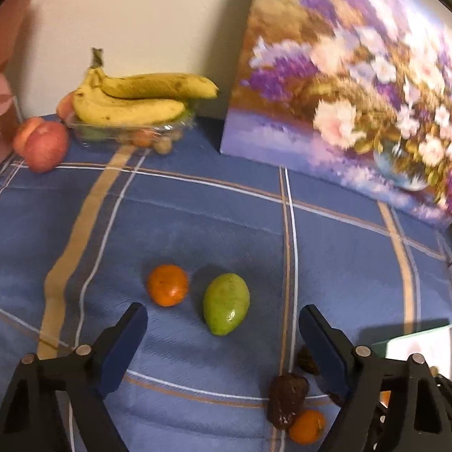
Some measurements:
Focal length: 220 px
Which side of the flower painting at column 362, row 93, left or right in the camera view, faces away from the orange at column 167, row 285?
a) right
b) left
a
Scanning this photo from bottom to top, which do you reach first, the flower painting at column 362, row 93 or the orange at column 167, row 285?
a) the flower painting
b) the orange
b
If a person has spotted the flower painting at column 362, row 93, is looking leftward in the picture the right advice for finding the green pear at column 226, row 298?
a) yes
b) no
a
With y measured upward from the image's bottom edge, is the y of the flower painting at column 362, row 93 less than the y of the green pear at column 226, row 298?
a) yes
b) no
b
